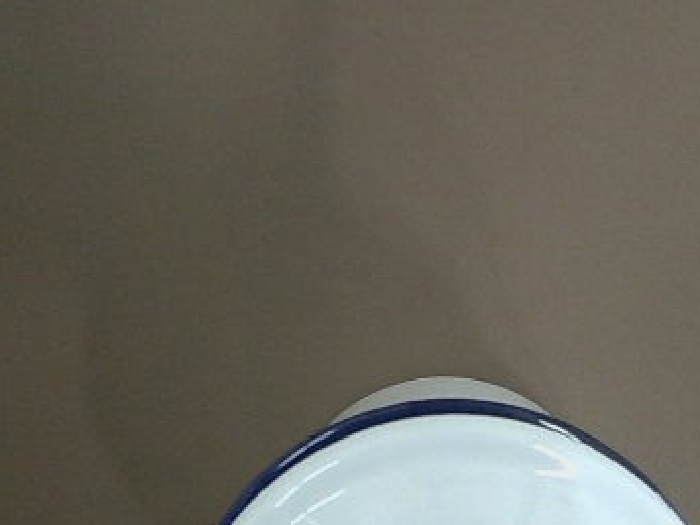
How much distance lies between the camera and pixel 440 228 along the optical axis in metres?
0.282

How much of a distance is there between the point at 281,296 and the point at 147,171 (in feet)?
0.182

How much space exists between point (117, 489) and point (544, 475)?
16.8 cm

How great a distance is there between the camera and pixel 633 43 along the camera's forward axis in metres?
0.277

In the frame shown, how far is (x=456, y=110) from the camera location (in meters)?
0.282

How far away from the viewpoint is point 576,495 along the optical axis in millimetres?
162

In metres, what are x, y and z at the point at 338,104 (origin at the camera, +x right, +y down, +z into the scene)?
(-0.003, -0.048, 0.285)

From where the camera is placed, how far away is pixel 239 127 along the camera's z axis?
0.288 metres

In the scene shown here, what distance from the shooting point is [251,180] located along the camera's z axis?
11.31 inches

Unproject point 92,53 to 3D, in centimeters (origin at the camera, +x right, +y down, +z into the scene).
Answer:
(-7.8, -6.3, 29.1)

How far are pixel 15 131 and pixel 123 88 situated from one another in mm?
35

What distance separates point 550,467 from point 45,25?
21.1 centimetres

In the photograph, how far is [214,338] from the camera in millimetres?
288

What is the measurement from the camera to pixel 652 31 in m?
0.277

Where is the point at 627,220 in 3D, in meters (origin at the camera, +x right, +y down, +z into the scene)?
(0.083, -0.012, 0.278)

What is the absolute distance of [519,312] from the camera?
11.04 inches

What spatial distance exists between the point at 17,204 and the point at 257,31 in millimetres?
90

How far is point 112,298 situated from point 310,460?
141 millimetres
